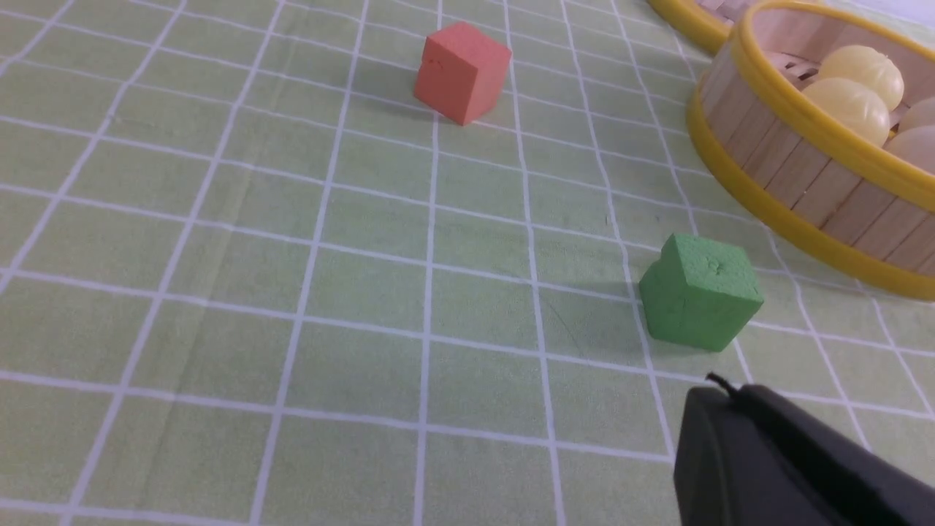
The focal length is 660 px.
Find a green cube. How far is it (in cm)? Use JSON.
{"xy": [699, 301], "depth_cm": 27.4}
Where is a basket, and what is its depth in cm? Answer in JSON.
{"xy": [804, 191], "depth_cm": 36.2}
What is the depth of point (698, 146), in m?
0.41
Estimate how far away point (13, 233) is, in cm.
23.5
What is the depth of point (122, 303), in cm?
22.8
